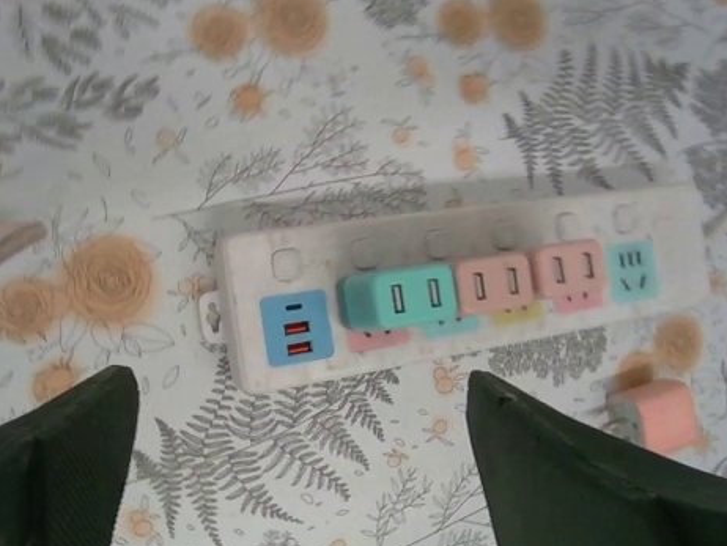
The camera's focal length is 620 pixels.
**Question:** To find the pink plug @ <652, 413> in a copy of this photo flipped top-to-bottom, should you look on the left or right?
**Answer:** Right

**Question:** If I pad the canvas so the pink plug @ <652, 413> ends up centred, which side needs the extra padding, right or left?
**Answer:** Right

